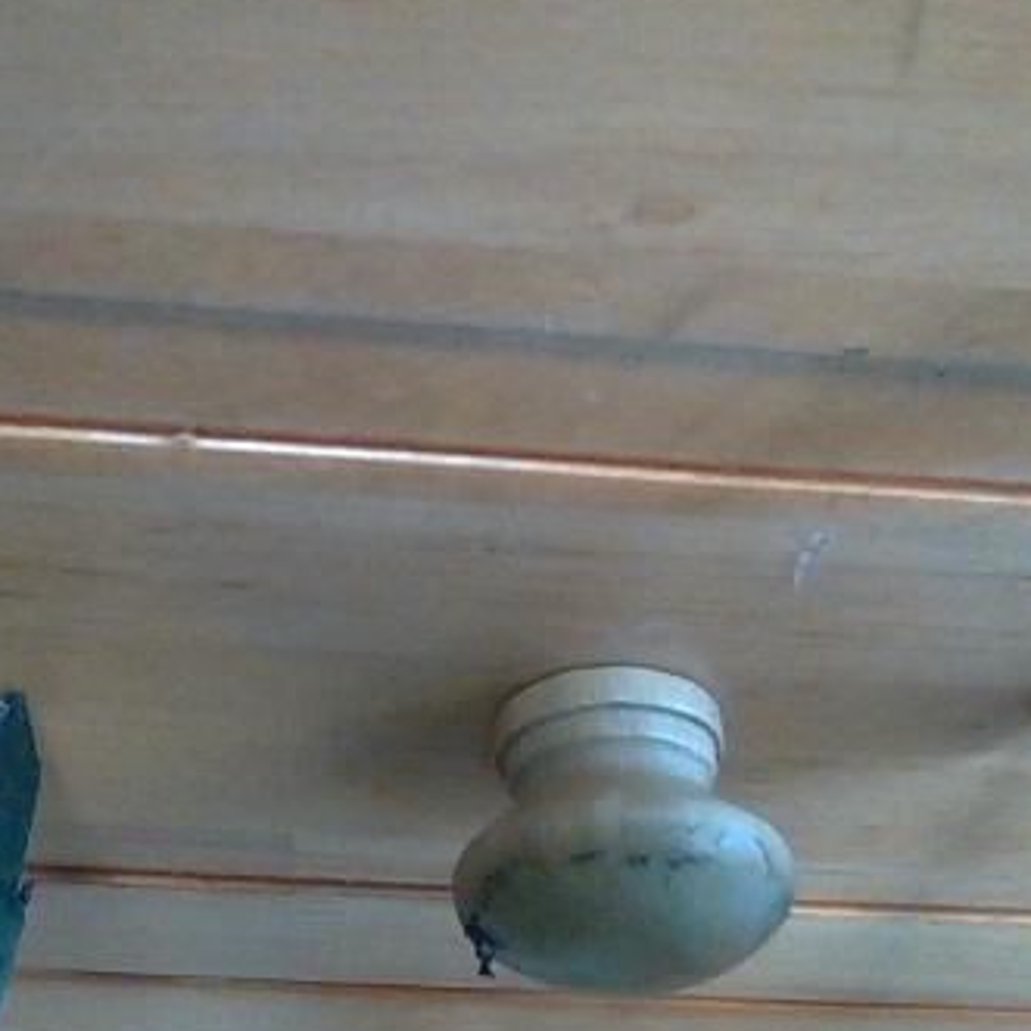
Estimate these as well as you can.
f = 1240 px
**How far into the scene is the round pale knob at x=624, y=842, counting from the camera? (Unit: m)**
Approx. 0.085 m

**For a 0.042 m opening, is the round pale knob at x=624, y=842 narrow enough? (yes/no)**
Yes

